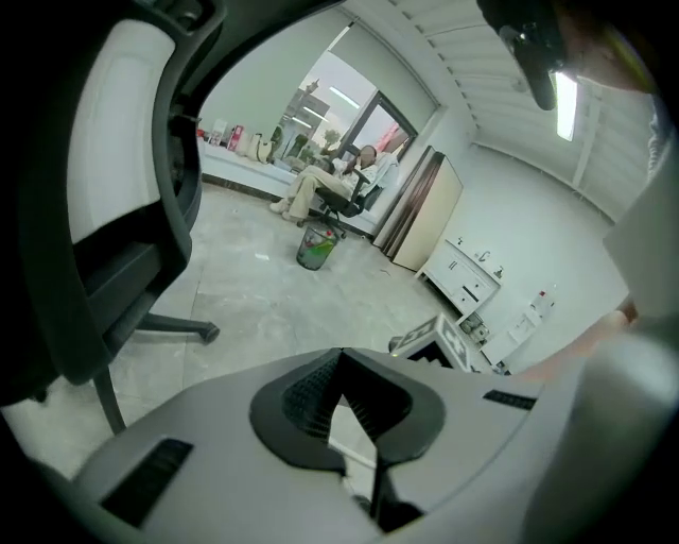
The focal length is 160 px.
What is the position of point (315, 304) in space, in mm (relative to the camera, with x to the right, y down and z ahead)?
(-130, 175, 858)

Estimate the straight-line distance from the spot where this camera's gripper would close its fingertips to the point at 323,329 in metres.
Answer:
0.678

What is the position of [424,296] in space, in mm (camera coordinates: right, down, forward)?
(1141, 331, 1995)

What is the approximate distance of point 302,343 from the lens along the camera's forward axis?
0.628 metres

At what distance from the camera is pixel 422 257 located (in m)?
2.718

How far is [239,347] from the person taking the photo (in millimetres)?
474

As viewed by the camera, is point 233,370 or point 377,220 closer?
point 233,370

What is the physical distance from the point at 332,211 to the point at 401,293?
3.883 ft

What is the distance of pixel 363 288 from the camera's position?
128.2 centimetres

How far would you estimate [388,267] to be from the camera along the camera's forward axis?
2.125 m

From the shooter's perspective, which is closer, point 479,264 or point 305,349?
point 305,349

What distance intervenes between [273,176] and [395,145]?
1.920 metres

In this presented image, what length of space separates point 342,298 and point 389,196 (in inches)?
83.26

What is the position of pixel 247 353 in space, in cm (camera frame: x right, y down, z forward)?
(-31.7, 28.0, 47.8)

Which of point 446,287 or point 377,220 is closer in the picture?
point 446,287

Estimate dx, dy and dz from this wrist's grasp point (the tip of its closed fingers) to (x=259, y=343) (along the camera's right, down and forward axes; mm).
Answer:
(-302, 209, 417)

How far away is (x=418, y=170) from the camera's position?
204.9 centimetres

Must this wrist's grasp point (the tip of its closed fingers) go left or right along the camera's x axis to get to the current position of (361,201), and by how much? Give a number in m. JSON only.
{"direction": "right", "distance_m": 0.227}

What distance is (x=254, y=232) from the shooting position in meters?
1.070

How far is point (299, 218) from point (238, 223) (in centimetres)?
63.1

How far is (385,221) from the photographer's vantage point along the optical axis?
2479 millimetres

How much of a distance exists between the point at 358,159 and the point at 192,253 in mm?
1719

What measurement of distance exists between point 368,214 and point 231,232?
2.021 metres

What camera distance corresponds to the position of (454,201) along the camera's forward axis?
7.777ft

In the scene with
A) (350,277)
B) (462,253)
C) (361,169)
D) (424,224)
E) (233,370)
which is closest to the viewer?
(233,370)

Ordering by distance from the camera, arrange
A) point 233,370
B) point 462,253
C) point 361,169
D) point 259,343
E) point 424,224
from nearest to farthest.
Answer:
point 233,370 < point 259,343 < point 361,169 < point 462,253 < point 424,224

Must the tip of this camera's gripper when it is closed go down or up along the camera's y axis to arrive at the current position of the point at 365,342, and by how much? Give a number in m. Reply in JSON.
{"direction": "down", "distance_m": 0.327}
